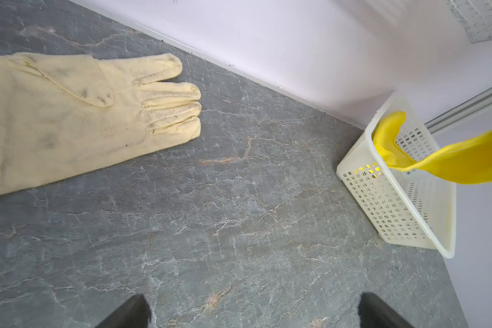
[INFO] three-part TCP move to the cream glove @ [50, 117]: 8.1 in left, 1.9 in up, 6.6 in forward
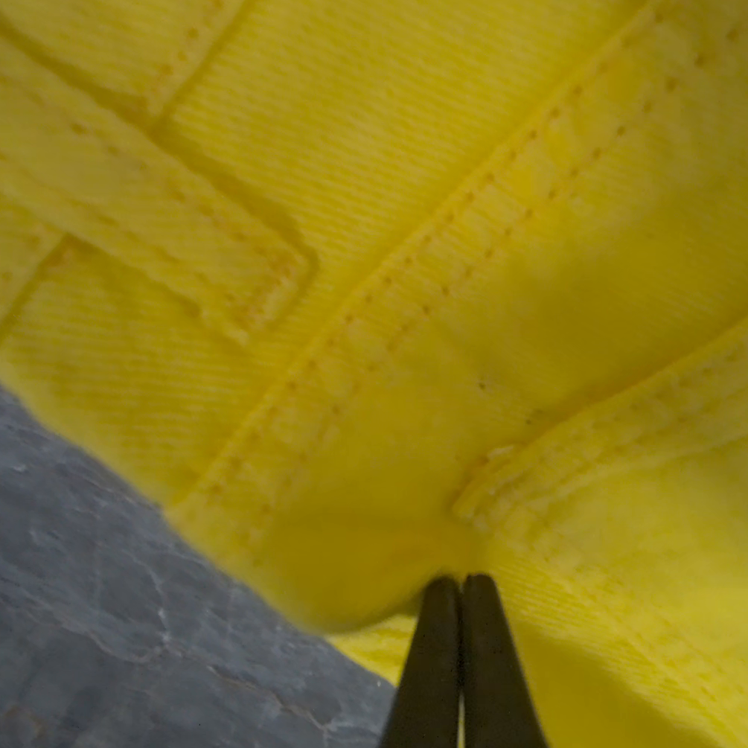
[INFO] three-part TCP move to the cloth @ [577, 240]: 0.8 in right, 2.5 in up, 0.5 in forward
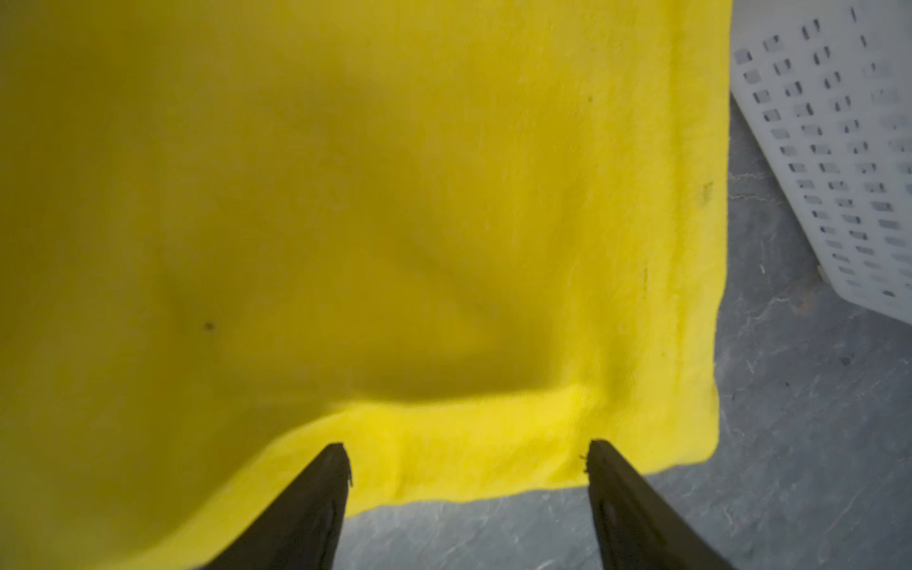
[INFO] three-part TCP move to the white plastic basket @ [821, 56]: 5.3 in right, 4.1 in up, 3.1 in forward
